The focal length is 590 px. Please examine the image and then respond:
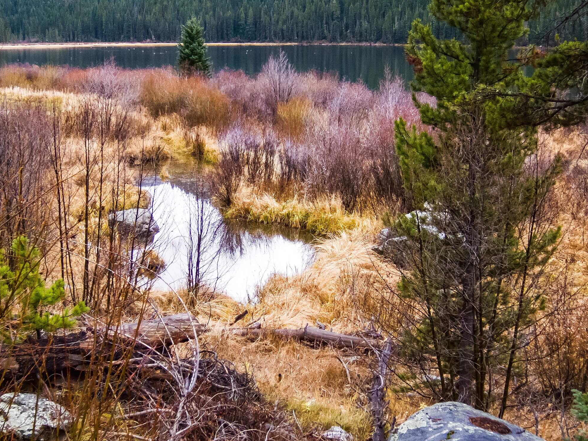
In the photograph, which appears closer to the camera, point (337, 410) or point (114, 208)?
point (337, 410)

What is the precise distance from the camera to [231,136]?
50.1 ft

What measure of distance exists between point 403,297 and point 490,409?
109 centimetres

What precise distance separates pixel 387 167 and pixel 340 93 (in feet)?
28.3

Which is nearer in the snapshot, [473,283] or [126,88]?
[473,283]

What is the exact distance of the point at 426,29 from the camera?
5.40 metres

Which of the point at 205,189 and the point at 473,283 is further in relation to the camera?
the point at 205,189

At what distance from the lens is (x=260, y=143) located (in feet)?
48.3

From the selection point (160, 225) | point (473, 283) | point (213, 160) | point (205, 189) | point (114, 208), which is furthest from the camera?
point (213, 160)

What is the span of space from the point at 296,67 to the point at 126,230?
147 feet

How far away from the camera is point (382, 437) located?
3679mm

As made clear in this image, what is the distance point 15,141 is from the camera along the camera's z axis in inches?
290

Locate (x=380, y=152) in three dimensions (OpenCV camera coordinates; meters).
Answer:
(1.86, -1.46, 12.70)

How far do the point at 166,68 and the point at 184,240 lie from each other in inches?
948

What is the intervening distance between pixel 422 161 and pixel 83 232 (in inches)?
231

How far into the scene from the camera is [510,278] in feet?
15.1

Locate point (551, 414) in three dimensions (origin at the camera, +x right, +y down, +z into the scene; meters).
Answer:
(2.00, 1.51, 4.59)

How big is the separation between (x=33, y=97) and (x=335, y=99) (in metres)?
10.2

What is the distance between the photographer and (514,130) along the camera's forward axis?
5.15 meters

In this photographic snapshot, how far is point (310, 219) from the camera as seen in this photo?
12101mm

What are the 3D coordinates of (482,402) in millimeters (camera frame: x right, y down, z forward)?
(1389, 1342, 4324)

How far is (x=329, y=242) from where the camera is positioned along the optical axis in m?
10.4

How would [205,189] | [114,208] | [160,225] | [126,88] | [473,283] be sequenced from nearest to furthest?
[473,283]
[114,208]
[160,225]
[205,189]
[126,88]
